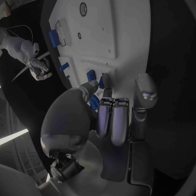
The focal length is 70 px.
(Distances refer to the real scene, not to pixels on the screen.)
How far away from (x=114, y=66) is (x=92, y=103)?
153 millimetres

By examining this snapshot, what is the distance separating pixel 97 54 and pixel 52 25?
0.280m

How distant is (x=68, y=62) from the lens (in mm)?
235

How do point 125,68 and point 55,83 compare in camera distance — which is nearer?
point 125,68

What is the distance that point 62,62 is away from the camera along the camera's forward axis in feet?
0.937

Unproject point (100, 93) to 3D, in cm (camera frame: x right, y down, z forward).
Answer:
(0.6, -0.9, 19.2)

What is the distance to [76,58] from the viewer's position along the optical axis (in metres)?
0.202

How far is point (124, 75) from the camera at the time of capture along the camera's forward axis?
11.8cm

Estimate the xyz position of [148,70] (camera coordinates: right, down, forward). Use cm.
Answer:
(8.0, -3.3, 8.6)

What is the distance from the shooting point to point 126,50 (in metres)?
0.090

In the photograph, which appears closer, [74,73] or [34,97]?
[74,73]

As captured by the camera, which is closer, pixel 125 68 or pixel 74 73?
pixel 125 68

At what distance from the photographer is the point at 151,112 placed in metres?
0.119

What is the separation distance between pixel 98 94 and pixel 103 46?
0.110 m

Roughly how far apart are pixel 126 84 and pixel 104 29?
9.0 cm

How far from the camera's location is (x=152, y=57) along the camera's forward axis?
0.071 metres

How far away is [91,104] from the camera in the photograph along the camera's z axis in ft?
0.856

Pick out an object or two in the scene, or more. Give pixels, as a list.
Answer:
- peg [101, 81]
